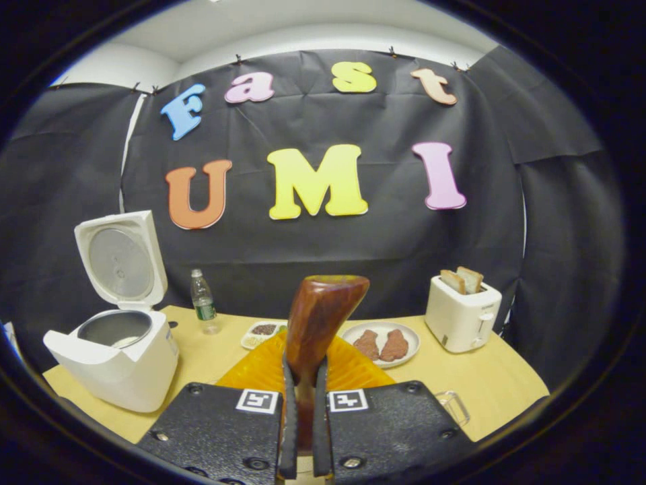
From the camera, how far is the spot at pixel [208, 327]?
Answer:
53.9 cm
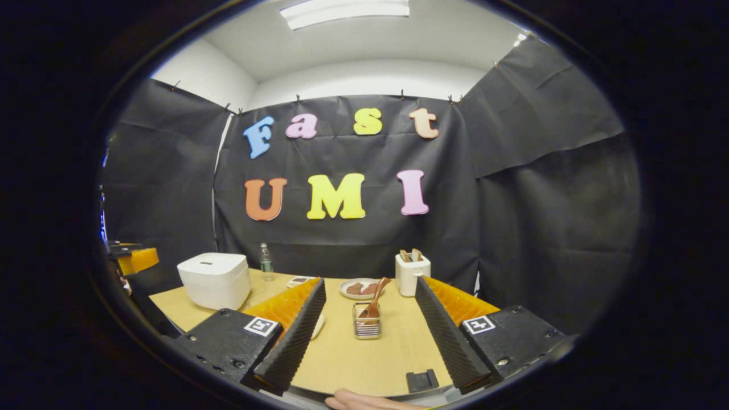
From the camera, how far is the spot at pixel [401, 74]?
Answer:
122.5 cm
